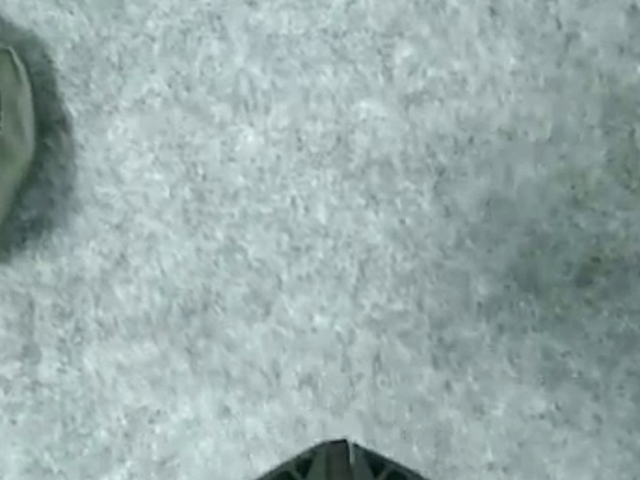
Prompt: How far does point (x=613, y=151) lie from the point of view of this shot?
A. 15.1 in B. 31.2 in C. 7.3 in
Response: C

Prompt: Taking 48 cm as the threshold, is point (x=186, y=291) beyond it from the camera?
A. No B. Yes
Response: A

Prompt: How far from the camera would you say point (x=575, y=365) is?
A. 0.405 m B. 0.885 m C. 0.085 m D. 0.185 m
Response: D

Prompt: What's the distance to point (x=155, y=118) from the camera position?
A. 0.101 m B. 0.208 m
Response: B

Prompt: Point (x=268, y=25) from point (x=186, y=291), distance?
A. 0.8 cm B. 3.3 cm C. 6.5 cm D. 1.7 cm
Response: C

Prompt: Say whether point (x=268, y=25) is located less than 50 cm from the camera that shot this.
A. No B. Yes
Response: B

